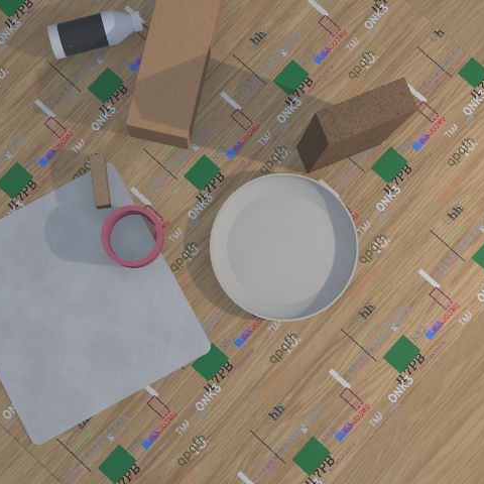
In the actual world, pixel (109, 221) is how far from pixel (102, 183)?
Around 0.063 meters.
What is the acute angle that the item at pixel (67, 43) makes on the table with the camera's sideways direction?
Around 15°.
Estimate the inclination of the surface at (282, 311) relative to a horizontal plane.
Around 32°.
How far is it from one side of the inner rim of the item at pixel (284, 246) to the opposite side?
Around 0.220 meters.
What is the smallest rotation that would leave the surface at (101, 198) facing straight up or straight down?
Around 0°.
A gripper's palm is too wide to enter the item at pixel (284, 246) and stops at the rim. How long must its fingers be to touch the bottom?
Around 0.021 meters.
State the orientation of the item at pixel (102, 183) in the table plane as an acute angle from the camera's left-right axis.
Around 82°.
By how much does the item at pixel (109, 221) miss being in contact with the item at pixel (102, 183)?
Around 0.015 meters.
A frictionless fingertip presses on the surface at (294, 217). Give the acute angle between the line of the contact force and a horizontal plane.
Around 90°.
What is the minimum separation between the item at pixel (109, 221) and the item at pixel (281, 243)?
Around 0.071 meters.
